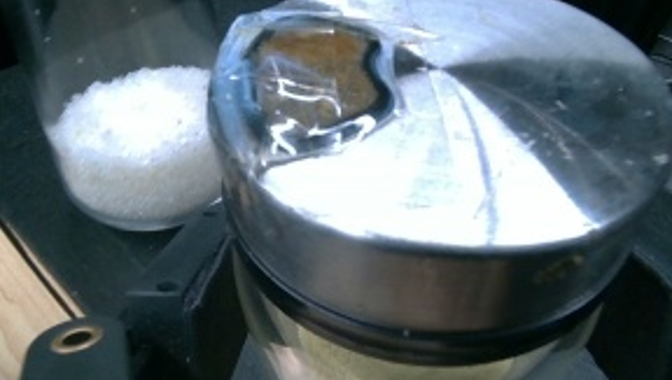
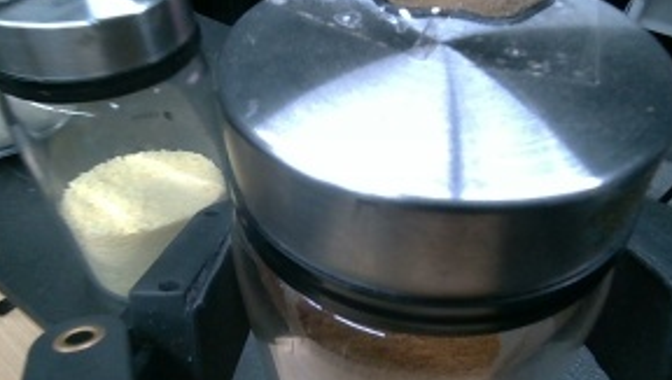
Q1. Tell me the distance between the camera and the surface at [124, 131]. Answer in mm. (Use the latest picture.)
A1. 147 mm.

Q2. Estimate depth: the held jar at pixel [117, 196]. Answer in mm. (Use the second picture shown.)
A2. 154 mm.

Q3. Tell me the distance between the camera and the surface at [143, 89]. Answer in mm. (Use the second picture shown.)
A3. 142 mm.

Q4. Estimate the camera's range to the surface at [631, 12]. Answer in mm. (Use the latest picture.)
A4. 1634 mm.

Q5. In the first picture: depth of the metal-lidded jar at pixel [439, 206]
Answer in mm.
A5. 55 mm.

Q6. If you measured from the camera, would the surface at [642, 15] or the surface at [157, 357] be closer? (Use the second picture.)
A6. The surface at [157, 357].

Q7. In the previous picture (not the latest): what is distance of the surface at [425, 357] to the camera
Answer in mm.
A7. 61 mm.

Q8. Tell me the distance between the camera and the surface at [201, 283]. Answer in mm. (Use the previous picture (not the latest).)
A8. 74 mm.

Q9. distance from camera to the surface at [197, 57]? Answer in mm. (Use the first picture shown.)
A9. 183 mm.

